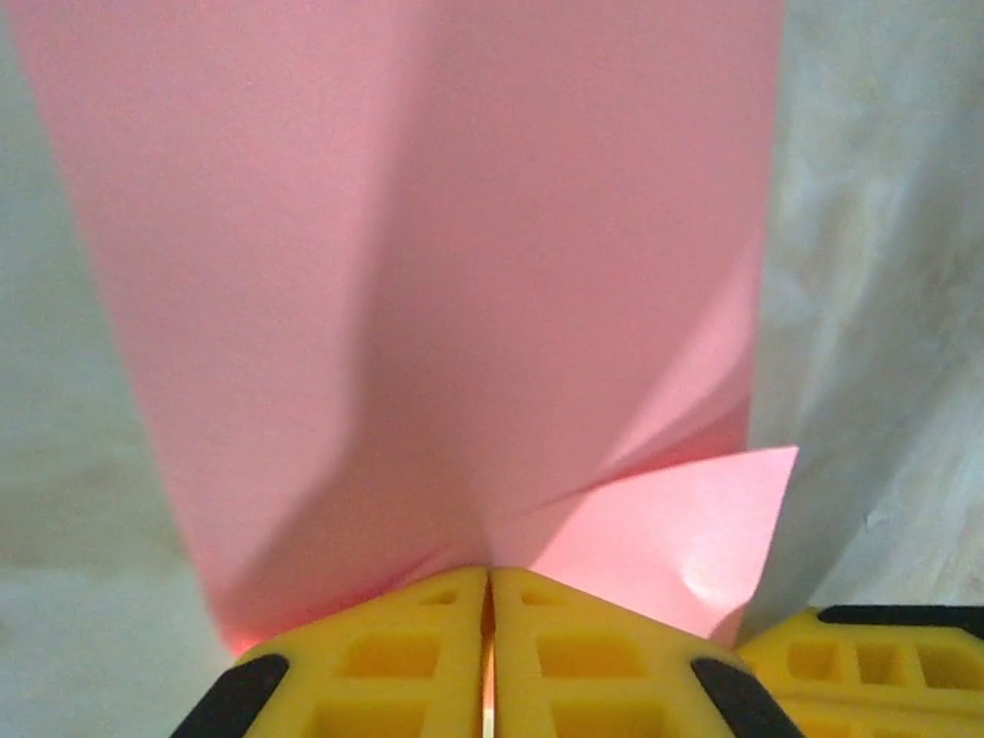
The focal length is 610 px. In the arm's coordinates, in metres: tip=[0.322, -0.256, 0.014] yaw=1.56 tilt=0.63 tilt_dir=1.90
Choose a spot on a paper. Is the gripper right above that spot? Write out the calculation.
Paper: pixel (431, 262)
Spot straight below the gripper: (482, 591)
Offset right in the image ≈ -0.010 m
Offset up in the image ≈ 0.051 m
Image right, in the arm's axes = (cos(yaw), sin(yaw)) = (cos(1.56), sin(1.56)) = (0.011, 1.000)
Image up, in the arm's axes = (-sin(yaw), cos(yaw)) = (-1.000, 0.011)
Move = offset right * image right + offset up * image up = -0.010 * (0.011, 1.000) + 0.051 * (-1.000, 0.011) = (-0.051, -0.009) m
Target = tip + move = (0.322, -0.256) + (-0.051, -0.009) = (0.271, -0.265) m
Distance to move = sqrt((-0.051)^2 + (-0.009)^2) = 0.052 m
Lined up (within 0.02 m)? 0.052 >= 0.02, so no
